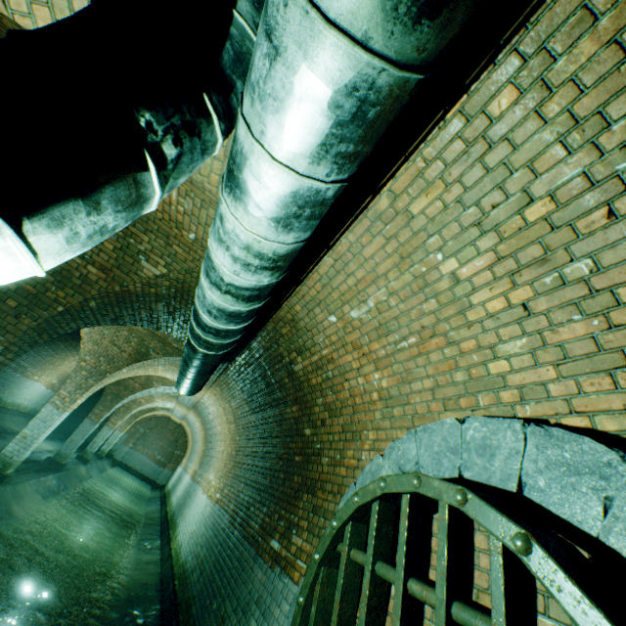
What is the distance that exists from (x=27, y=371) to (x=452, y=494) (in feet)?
67.8

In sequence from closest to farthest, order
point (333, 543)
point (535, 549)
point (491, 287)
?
point (535, 549)
point (491, 287)
point (333, 543)

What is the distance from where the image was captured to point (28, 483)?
28.1 ft

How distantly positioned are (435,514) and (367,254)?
2.07 metres

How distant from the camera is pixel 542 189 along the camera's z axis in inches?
63.9

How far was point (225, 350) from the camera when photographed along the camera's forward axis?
12.9 ft

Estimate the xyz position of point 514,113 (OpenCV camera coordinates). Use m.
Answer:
(1.01, -1.00, 1.57)

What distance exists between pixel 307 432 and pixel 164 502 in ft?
55.0

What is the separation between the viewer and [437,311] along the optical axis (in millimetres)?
2369

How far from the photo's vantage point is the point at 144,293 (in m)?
4.93

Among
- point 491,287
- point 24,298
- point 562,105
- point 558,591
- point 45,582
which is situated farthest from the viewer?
point 45,582

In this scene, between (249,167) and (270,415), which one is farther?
(270,415)

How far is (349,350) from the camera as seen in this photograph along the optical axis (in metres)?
3.46

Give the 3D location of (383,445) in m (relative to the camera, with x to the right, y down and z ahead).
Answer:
(0.68, 1.28, 3.02)

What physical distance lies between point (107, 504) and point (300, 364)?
1419 cm

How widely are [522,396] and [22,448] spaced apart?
1053 centimetres

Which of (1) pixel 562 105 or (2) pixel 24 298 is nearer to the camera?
(1) pixel 562 105

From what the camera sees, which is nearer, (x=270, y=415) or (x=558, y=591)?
(x=558, y=591)

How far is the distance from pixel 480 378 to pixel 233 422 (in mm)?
8493

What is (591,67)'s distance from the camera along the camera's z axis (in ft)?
4.33

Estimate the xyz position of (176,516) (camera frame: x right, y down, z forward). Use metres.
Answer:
(-5.17, 7.72, 11.85)

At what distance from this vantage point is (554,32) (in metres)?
1.34

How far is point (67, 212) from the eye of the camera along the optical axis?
0.97 m
